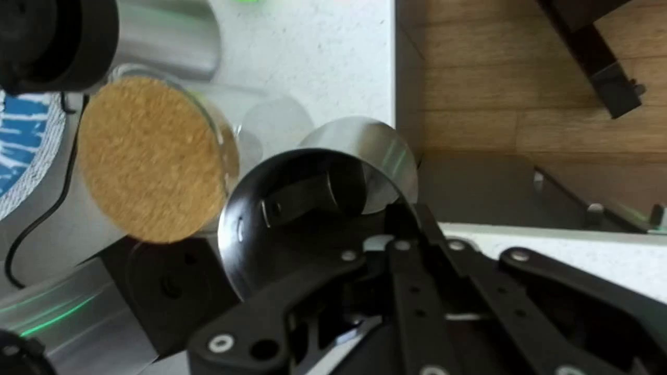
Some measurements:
- Looking at this photo, what's the depth of the point at x=517, y=319?
a: 0.156 m
b: 0.086 m
- b
- Looking at this photo, would you say the point at x=69, y=276 is nearer to the camera than the point at x=550, y=22?
a: Yes
b: No
- a
- camera to the point at x=277, y=84 distance pls
a: 0.244 m
b: 0.440 m
c: 0.135 m
- b
- So how far is the point at x=69, y=276 from the point at x=517, y=319?
a: 0.320 m
b: 0.552 m
c: 1.640 m
d: 0.951 m
- b
- i need the depth for the point at x=68, y=147
a: 0.562 m
b: 0.285 m
c: 1.109 m
- a
- At what distance from the camera does the point at x=377, y=258 appear?
a: 0.128 m
b: 0.341 m
c: 0.209 m
- a
- What's the range from the camera to the point at x=400, y=262?
a: 0.066 m
b: 0.208 m
c: 0.117 m
- c
